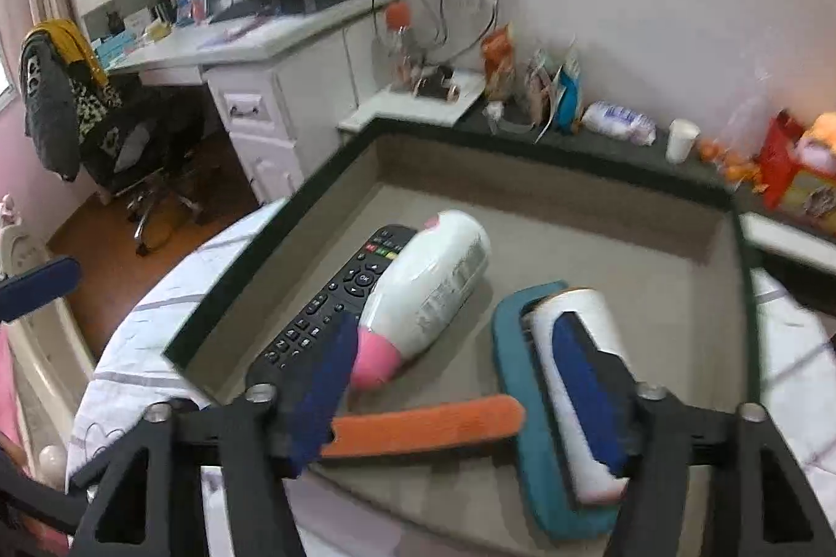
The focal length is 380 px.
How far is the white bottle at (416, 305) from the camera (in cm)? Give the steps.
Physical size: about 4.2 cm
Edge pixels: (380, 277), (444, 327)
Apparent size = sqrt((444 - 380)^2 + (327 - 277)^2) = 81 px
Distance from the camera = focal length * physical size / apparent size = 380 * 4.2 / 81 = 19.7 cm
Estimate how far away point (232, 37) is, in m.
0.78
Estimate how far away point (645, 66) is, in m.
0.84
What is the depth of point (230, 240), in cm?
27.9
